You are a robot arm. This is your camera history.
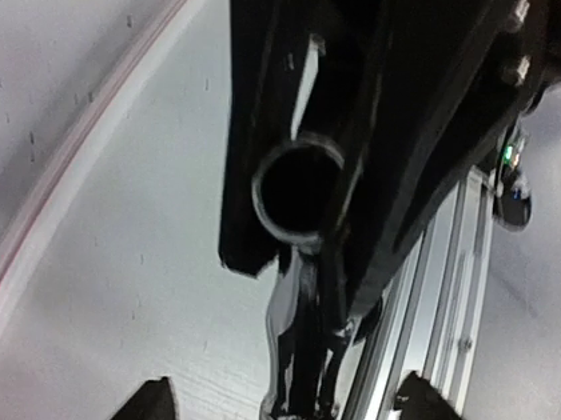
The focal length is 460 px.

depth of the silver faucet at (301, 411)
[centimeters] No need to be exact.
9 centimetres
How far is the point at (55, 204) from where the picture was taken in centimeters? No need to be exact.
26 centimetres
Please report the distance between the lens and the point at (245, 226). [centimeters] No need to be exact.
9 centimetres
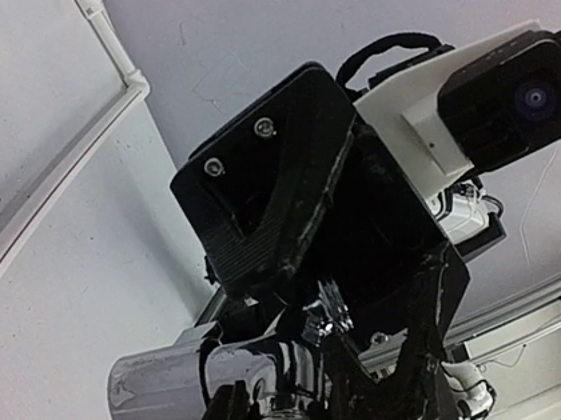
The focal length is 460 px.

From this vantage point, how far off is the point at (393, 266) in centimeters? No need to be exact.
17 centimetres
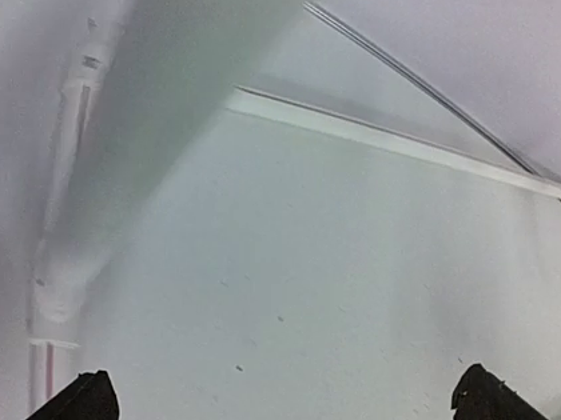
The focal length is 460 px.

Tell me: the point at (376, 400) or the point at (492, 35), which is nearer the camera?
the point at (376, 400)
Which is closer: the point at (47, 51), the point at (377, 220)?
the point at (47, 51)
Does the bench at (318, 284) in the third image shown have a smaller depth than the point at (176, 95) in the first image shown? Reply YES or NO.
NO
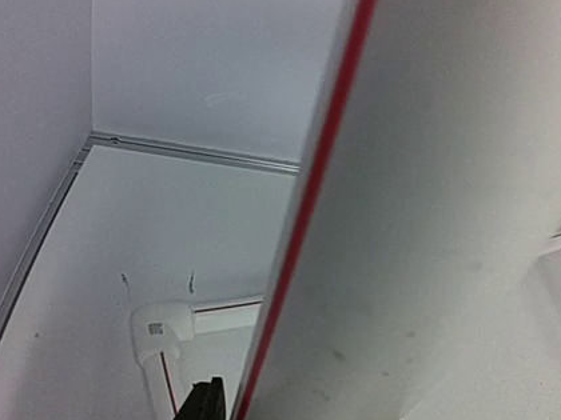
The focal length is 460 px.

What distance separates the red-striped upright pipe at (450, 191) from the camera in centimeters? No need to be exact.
4 centimetres
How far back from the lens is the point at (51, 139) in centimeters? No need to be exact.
43 centimetres
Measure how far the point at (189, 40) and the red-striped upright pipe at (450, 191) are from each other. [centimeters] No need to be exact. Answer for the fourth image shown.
51 centimetres
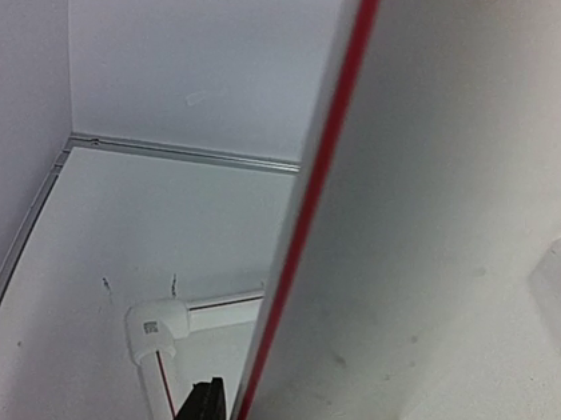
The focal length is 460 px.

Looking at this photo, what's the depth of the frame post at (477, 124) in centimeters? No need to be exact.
4 centimetres
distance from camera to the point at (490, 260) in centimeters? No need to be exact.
5 centimetres
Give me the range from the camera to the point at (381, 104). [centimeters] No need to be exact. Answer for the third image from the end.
53 centimetres
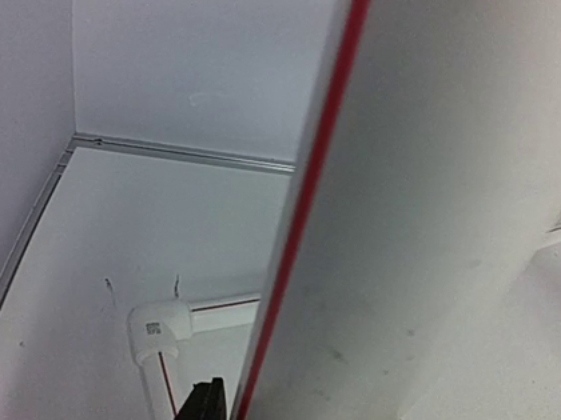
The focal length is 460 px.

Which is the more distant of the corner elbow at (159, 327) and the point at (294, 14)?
the point at (294, 14)
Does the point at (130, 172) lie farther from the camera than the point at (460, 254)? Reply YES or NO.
YES
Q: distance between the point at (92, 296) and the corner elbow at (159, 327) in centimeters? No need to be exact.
8 centimetres
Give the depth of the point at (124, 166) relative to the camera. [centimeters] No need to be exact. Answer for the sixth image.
51 centimetres
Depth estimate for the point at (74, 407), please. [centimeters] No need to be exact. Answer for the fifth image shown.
30 centimetres
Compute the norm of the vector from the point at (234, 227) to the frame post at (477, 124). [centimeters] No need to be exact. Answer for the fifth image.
44 centimetres
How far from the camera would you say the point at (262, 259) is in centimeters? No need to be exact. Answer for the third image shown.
37 centimetres
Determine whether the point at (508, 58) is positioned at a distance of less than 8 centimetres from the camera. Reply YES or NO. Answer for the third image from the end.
YES
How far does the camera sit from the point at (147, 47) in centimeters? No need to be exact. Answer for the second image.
80 centimetres
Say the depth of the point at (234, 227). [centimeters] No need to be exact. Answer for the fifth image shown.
47 centimetres
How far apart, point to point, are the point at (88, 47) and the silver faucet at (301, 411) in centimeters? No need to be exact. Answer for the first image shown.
32 centimetres
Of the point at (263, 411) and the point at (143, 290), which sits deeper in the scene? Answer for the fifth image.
the point at (143, 290)
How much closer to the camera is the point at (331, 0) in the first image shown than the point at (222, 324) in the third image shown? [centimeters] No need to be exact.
24 centimetres
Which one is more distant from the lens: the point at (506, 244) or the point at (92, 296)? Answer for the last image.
the point at (92, 296)
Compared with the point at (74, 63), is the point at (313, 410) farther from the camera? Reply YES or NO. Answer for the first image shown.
NO
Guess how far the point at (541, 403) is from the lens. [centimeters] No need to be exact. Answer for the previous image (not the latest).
37 centimetres
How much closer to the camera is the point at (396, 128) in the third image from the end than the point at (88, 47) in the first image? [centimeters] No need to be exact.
27 centimetres
